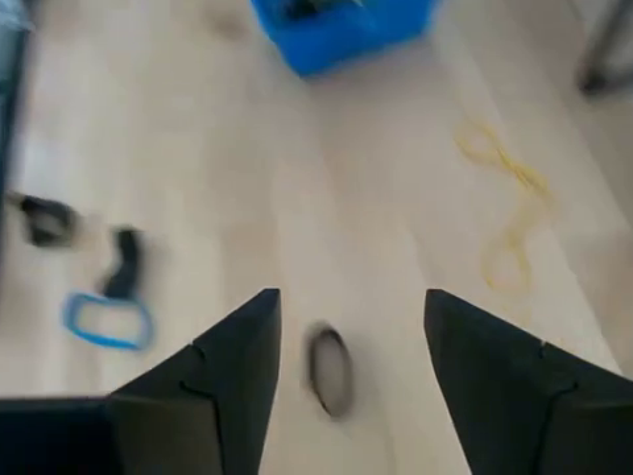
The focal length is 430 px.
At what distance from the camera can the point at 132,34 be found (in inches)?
17.23

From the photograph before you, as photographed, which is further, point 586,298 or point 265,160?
point 265,160

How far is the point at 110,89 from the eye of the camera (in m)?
0.41

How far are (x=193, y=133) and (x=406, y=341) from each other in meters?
0.25

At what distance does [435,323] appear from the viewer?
0.325 feet

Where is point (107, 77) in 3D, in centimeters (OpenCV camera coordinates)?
(-20.5, -15.7, 41.8)

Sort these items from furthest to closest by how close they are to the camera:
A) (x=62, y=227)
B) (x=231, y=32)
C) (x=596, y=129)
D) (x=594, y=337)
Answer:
(x=231, y=32)
(x=62, y=227)
(x=596, y=129)
(x=594, y=337)

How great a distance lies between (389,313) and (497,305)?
7.0cm

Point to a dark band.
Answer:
[330,370]

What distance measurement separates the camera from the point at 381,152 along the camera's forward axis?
335mm

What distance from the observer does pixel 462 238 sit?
0.976 feet

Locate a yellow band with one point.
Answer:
[516,172]

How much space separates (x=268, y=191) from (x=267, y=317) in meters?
0.26

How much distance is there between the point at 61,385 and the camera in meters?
0.30

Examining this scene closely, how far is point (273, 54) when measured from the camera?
39.6 cm

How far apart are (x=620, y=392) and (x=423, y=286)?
0.23m

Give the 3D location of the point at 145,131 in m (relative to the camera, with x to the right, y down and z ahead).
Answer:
(-0.153, -0.095, 0.382)

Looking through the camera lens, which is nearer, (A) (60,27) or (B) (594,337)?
(B) (594,337)

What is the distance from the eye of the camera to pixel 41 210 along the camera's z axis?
354 mm
